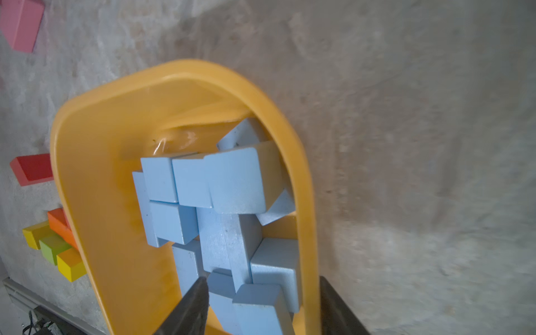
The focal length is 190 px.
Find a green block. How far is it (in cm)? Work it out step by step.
Location: (53, 244)
Opposite edges: (44, 257), (61, 237)
Apparent size = sqrt((61 - 44)^2 + (257 - 237)^2) = 26 px
Physical size ≈ 3.7 cm
Distance = focal length * physical size / apparent size = 190 * 3.7 / 26 = 27.0 cm
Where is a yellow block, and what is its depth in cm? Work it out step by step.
Location: (71, 268)
Opposite edges: (63, 251), (77, 278)
Apparent size = sqrt((77 - 63)^2 + (278 - 251)^2) = 30 px
Physical size ≈ 4.0 cm
Distance = focal length * physical size / apparent size = 190 * 4.0 / 30 = 25.3 cm
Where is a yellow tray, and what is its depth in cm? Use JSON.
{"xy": [105, 140], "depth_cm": 13.7}
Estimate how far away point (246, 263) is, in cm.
11.3
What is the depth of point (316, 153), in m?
0.118
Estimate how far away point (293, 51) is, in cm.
11.1
